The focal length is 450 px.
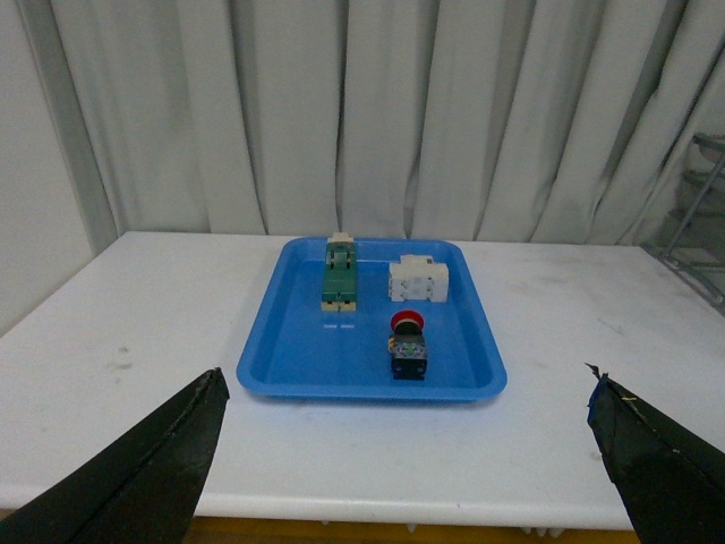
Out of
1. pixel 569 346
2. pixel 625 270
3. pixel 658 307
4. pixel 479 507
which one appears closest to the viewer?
pixel 479 507

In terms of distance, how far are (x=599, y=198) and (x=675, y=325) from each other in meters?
0.24

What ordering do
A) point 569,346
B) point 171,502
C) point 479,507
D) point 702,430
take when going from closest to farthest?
1. point 171,502
2. point 479,507
3. point 702,430
4. point 569,346

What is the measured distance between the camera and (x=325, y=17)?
22.32 inches

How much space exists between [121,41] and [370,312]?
1.605ft

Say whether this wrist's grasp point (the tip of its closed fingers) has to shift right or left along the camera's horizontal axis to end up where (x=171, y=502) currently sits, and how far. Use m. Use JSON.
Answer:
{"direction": "left", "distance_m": 0.042}

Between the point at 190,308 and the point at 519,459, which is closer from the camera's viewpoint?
the point at 519,459

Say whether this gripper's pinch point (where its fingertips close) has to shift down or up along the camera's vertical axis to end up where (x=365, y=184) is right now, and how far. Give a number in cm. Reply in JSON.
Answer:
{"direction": "up", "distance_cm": 16.7}

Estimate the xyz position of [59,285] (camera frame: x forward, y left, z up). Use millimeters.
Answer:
(637, 430, -9)

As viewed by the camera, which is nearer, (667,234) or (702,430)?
(702,430)

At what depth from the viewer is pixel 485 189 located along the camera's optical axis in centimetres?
72.0

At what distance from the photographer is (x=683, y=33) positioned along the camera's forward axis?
0.57 m

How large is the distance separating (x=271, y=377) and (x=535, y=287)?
1.289 feet

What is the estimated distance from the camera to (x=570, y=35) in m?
0.59

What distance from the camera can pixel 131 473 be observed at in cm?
6.8

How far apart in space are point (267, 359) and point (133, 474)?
432 mm

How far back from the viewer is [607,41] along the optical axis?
0.57 meters

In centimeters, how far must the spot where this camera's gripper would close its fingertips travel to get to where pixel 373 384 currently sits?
37.8

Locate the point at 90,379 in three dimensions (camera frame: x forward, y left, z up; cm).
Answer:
(47.4, 28.7, -10.6)

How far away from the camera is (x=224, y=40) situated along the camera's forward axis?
0.58 metres

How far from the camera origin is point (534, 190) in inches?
27.96

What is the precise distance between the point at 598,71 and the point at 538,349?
1.246 ft

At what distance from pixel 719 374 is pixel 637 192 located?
0.31m

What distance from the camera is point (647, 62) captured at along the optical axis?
605mm

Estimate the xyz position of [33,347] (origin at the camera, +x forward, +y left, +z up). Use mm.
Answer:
(519, 381, -79)

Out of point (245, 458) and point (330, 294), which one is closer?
point (245, 458)

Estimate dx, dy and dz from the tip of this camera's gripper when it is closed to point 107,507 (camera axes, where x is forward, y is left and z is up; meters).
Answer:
(-0.040, 0.044, -0.010)
